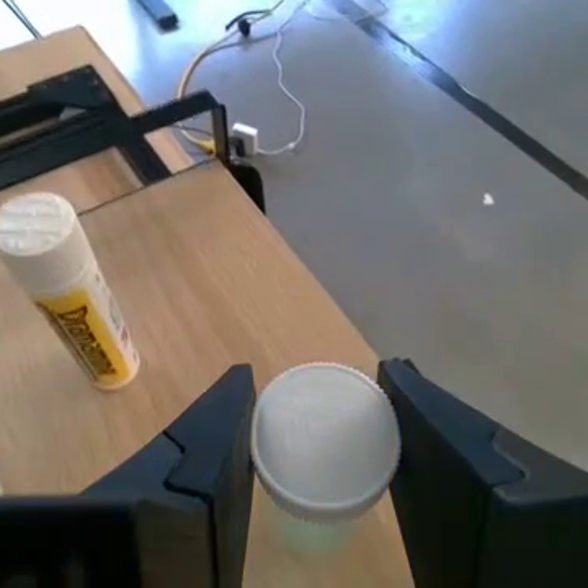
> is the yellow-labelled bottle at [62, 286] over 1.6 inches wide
no
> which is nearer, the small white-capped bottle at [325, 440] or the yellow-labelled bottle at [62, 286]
The small white-capped bottle is closer.
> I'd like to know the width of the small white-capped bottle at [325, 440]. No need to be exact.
About 1 inch, judging by the image.
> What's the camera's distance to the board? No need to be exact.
It's about 7 inches away.
